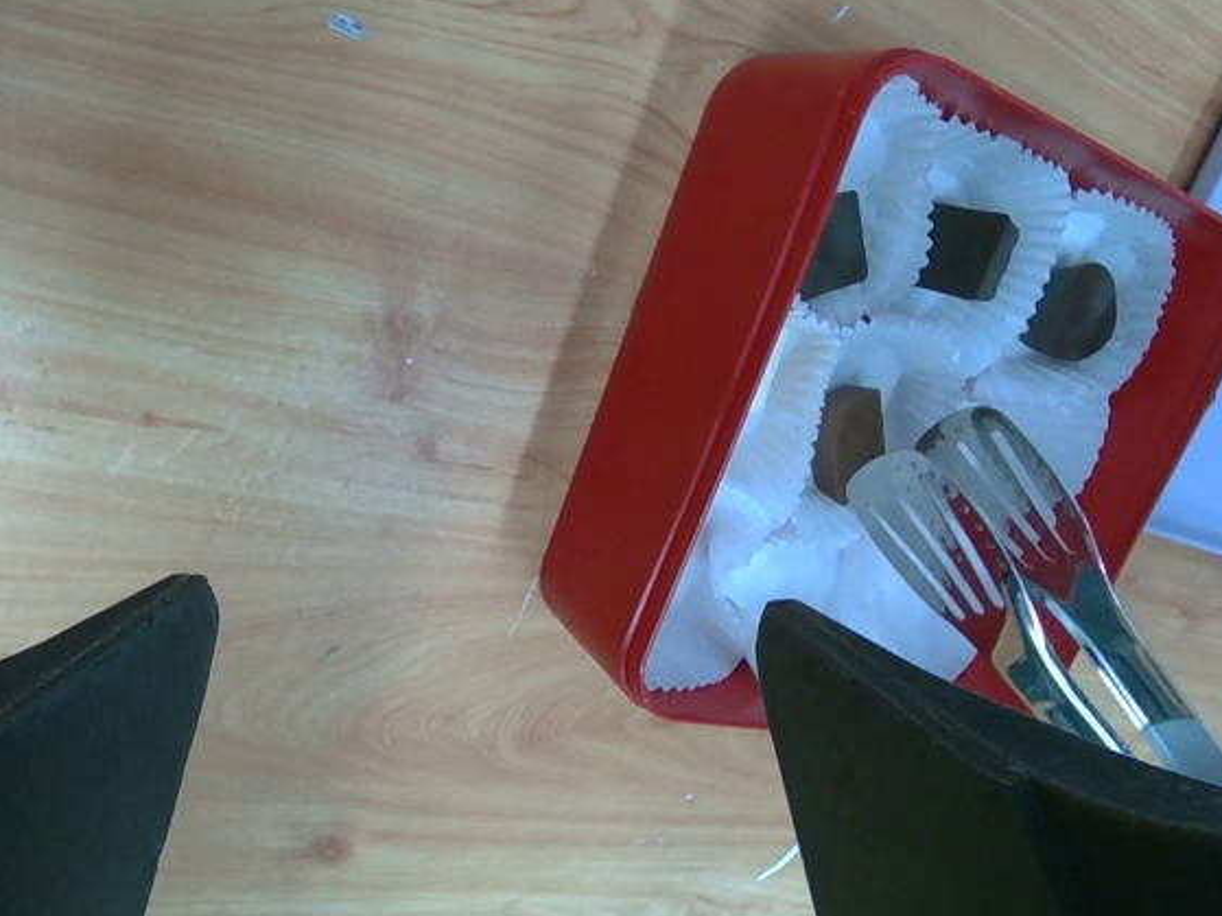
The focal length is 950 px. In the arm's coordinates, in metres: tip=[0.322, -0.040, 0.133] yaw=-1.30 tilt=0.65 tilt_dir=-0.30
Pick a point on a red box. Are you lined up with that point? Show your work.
Red box: at (750, 206)
Where the gripper would land, going straight down: (316, 416)
Gap right in the image ≈ 0.105 m
Gap up in the image ≈ 0.056 m
Image right, in the arm's axes = (cos(yaw), sin(yaw)) = (cos(-1.30), sin(-1.30)) = (0.267, -0.964)
Image up, in the arm's axes = (-sin(yaw), cos(yaw)) = (0.964, 0.267)
Move = gap right × image right + gap up × image up = 0.105 × (0.267, -0.964) + 0.056 × (0.964, 0.267) = (0.082, -0.086) m
Goal = tip + move = (0.322, -0.040) + (0.082, -0.086) = (0.404, -0.126) m
Distance to move = √(0.082² + (-0.086)²) = 0.119 m
Lined up (within 0.02 m)? 0.119 ≥ 0.02, so no
